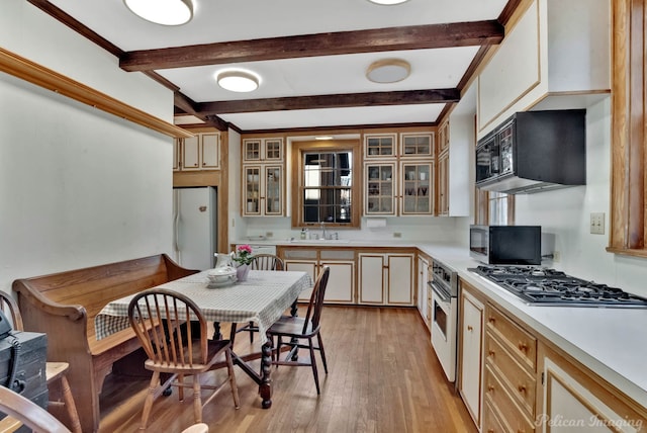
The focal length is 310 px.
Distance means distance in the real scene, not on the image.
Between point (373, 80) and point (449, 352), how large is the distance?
7.74 ft

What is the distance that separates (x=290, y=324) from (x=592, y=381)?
1854 mm

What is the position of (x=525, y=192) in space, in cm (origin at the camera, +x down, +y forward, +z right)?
(-17, 222, 146)

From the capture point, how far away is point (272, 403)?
6.75 feet

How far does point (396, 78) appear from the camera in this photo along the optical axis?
2.78 m

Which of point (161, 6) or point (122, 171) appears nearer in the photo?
point (161, 6)

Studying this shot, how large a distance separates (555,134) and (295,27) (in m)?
1.77

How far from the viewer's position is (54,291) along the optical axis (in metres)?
2.01

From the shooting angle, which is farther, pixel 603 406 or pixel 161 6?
pixel 161 6

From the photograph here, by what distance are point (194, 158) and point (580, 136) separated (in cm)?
424

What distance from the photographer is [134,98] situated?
2.71 meters

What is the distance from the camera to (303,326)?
7.39 ft

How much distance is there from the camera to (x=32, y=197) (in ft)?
6.35

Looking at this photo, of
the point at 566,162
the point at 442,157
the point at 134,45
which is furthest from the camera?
the point at 442,157

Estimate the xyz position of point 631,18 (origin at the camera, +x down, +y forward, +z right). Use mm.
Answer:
(-898, 1392, 1398)

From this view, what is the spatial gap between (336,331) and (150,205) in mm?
2296

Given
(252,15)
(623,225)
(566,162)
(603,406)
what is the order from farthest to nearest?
1. (252,15)
2. (566,162)
3. (623,225)
4. (603,406)

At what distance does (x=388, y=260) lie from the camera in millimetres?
4059

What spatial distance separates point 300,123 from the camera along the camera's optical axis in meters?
4.36

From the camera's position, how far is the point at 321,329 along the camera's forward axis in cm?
337

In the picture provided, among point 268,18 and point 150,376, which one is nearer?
point 268,18

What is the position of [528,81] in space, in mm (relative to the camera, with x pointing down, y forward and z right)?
(-725, 1645, 1099)

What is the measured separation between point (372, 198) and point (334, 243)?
869 mm
